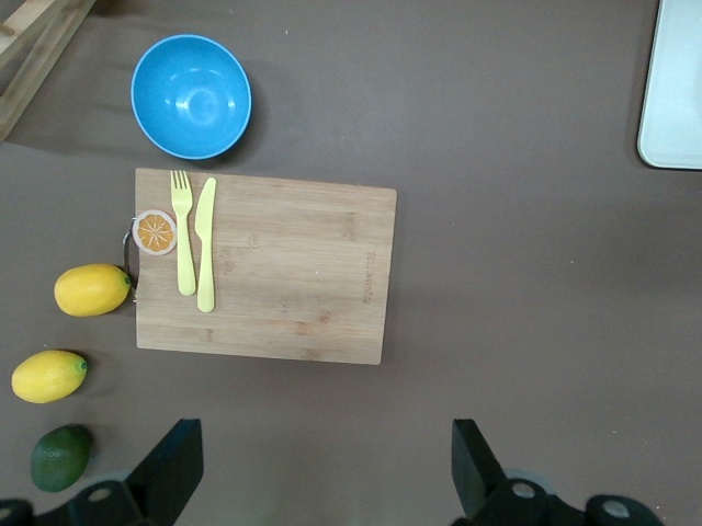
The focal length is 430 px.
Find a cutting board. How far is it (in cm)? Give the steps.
Location: (303, 249)
Edge pixels: (139, 257), (388, 278)
Size in pixels = √((388 − 139)² + (278 − 257)²) = 250 px
Physical size ≈ 32.4 cm
Distance = focal length × physical size ÷ size in pixels = 430 × 32.4 ÷ 250 = 55.7 cm
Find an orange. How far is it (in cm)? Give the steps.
Location: (155, 227)
Edge pixels: (154, 209), (154, 254)
Size in pixels = 254 − 209 = 45 px
Physical size ≈ 5.7 cm
Distance = focal length × physical size ÷ size in pixels = 430 × 5.7 ÷ 45 = 54.5 cm
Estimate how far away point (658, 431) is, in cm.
62.6
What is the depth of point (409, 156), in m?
0.55
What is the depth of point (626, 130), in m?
0.55
